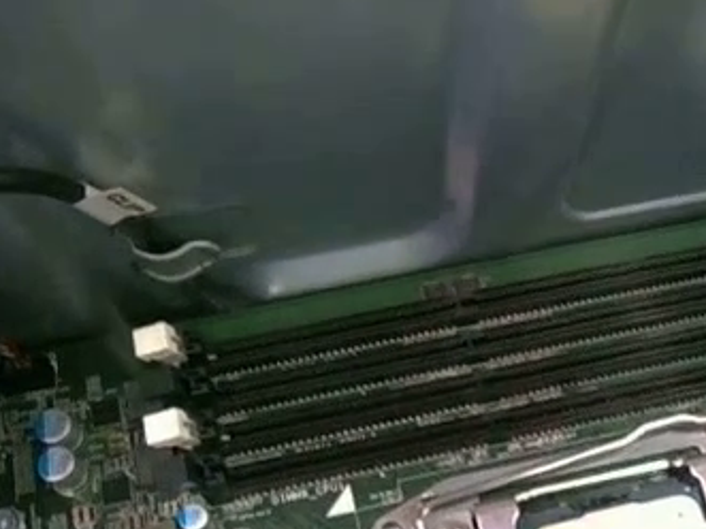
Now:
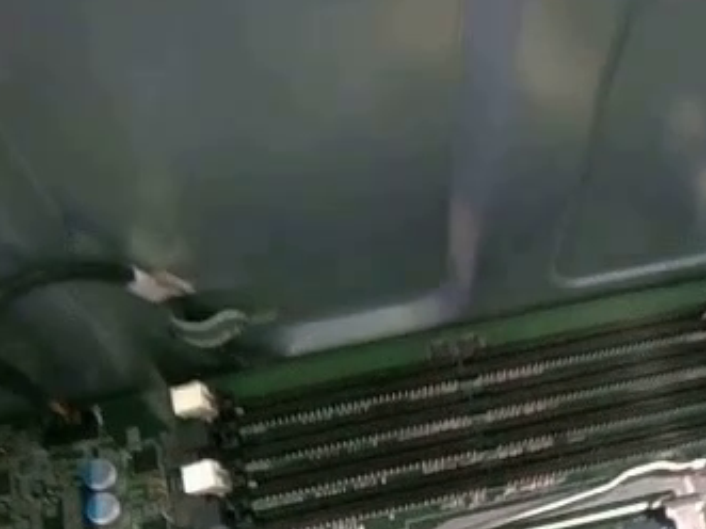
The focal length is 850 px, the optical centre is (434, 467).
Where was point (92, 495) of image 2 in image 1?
[45, 450]
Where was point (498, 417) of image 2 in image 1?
[501, 364]
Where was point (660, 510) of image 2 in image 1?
[682, 469]
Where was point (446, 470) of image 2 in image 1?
[443, 423]
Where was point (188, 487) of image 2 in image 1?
[151, 438]
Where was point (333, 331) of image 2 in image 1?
[317, 270]
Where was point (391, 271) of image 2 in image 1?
[381, 197]
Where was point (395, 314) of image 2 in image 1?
[386, 250]
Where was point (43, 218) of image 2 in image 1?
out of view
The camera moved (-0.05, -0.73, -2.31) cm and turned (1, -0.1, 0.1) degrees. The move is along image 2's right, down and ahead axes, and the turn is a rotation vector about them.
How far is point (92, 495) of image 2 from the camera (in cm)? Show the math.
In image 1: (45, 450)
Lens distortion: small
With the camera's turn undone = (45, 450) rotated by (-1, 0.1, -0.1) degrees = (47, 466)
Disparity in x = 47 − 92 = -45 px
Pixels from centre = 47 − 434 = -387 px
Depth = (focal length × move right − pixels from centre × move ahead) ÷ disparity = (850 × (-0.05) − (-387) × (-2.31)) ÷ (-45) = (-42.5 − 893.97) ÷ (-45) = -936.47 ÷ (-45) = 20.8 cm
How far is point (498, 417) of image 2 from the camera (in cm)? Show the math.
In image 1: (501, 364)
Lens distortion: small
With the camera's turn undone = (501, 364) rotated by (-1, 0.1, -0.1) degrees = (502, 379)
Disparity in y = 379 − 417 = -38 px
Pixels from centre = 379 − 467 = -88 px
Depth = (focal length × move down − pixels from centre × move ahead) ÷ disparity = (850 × (-0.73) − (-88) × (-2.31)) ÷ (-38) = (-620.5 − 203.28) ÷ (-38) = -823.78 ÷ (-38) = 21.7 cm
